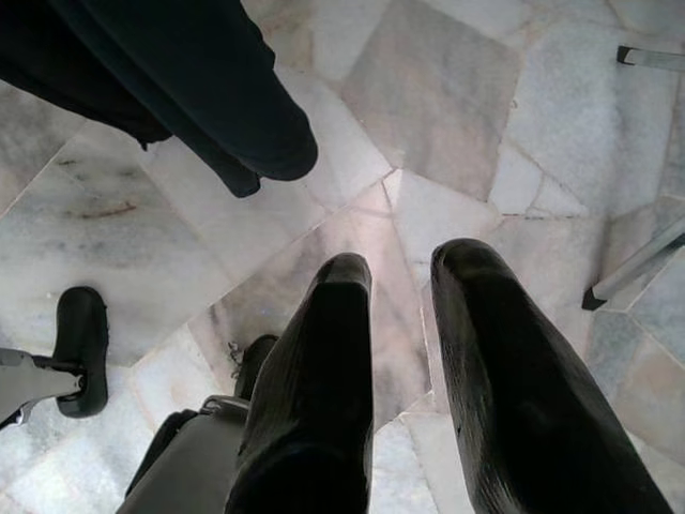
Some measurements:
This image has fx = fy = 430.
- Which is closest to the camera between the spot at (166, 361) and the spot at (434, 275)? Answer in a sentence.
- Of the spot at (166, 361) and the spot at (434, 275), nearest the camera position is the spot at (434, 275).
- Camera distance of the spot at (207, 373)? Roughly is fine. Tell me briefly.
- The spot at (207, 373) sits 64 centimeters from the camera.
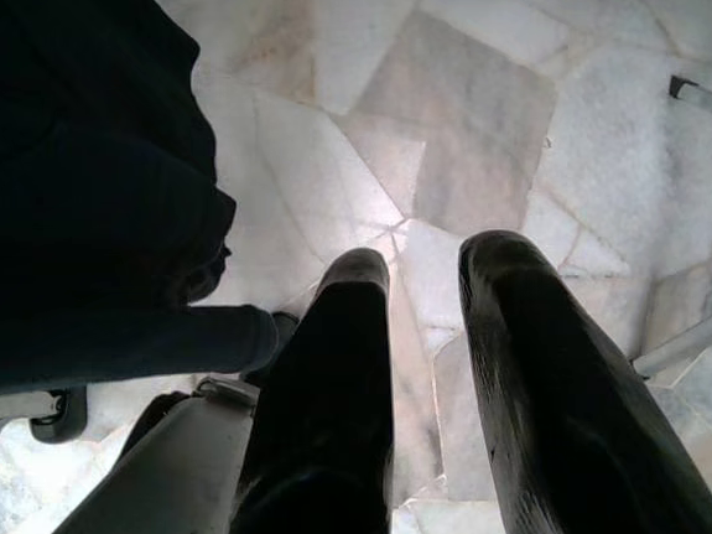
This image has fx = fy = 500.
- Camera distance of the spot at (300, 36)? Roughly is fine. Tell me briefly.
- The spot at (300, 36) sits 66 centimeters from the camera.
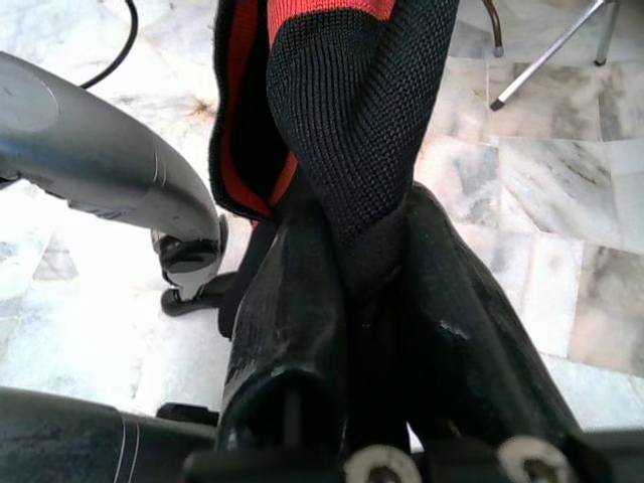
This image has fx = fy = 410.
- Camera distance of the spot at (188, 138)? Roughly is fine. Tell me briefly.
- The spot at (188, 138) sits 105 centimeters from the camera.
